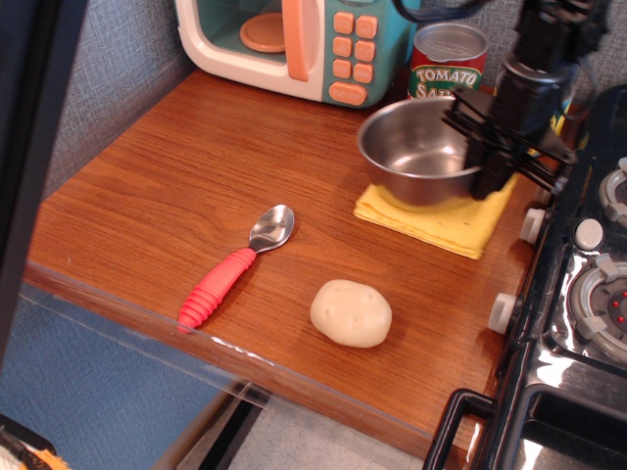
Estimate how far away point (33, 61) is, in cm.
12.6
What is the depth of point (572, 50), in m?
0.362
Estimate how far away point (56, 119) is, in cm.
13.6
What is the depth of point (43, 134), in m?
0.136
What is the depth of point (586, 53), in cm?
36.8
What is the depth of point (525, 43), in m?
0.369
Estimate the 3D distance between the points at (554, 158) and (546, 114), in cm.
3.7
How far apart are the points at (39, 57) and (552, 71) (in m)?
0.324
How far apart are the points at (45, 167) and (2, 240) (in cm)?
2.0
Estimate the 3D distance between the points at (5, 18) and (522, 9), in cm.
32.6
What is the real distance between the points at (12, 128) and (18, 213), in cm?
2.2
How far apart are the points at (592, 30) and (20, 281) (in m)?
0.337
